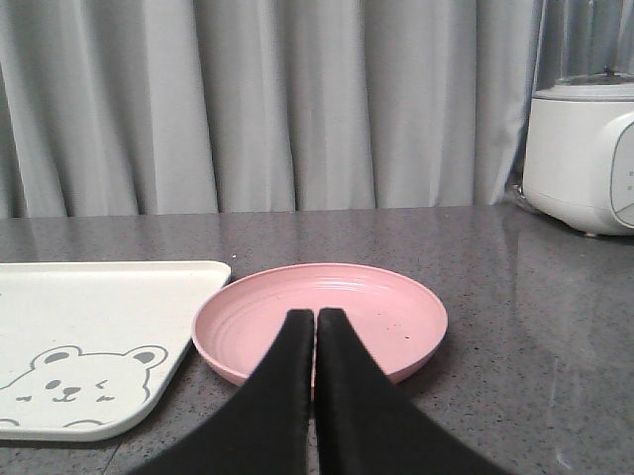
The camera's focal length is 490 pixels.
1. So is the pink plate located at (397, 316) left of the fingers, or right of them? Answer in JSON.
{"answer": "right"}
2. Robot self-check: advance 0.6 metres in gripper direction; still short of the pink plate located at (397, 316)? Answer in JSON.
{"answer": false}
